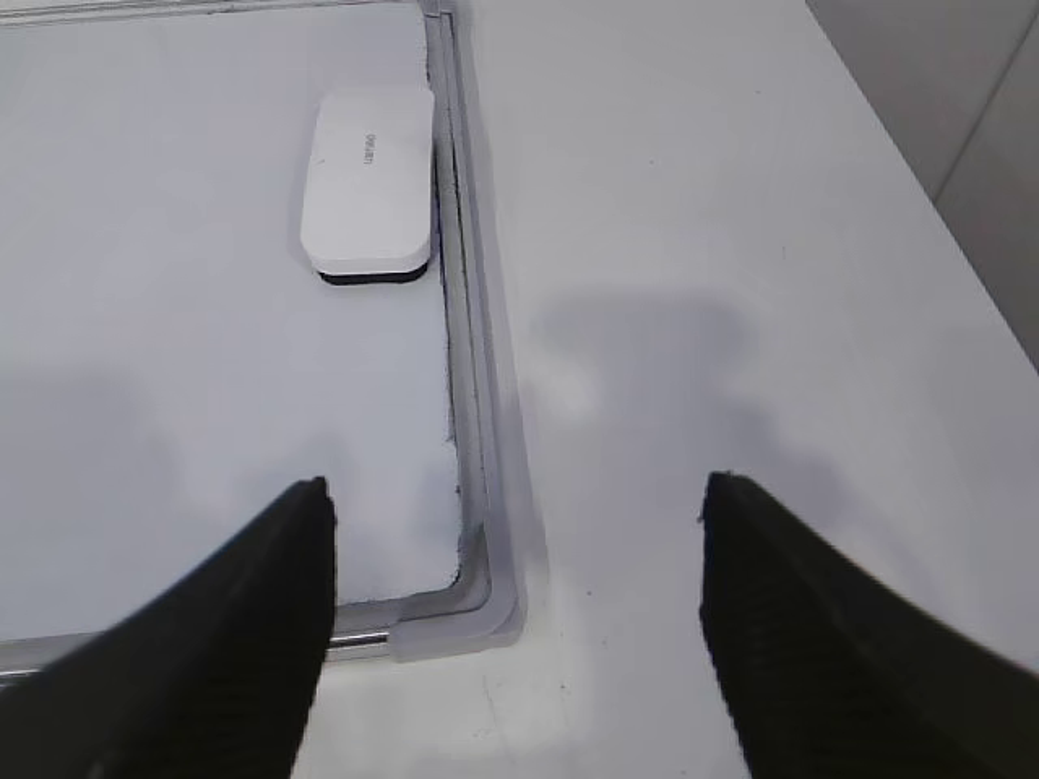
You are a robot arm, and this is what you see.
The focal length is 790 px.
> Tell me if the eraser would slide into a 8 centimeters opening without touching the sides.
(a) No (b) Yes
b
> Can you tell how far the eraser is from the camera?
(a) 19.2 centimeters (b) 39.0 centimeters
b
